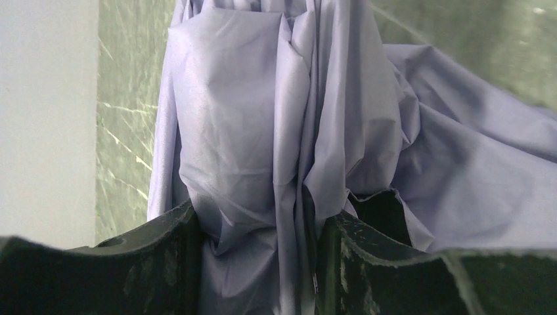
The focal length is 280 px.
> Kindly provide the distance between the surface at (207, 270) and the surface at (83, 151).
I get 17.7 inches.
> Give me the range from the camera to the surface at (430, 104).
Somewhere near 4.7 inches.
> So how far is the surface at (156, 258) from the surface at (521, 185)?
Around 4.8 inches, point to point.
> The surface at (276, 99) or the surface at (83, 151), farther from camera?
The surface at (83, 151) is the more distant one.
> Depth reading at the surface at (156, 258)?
The surface at (156, 258) sits about 2.8 inches away.
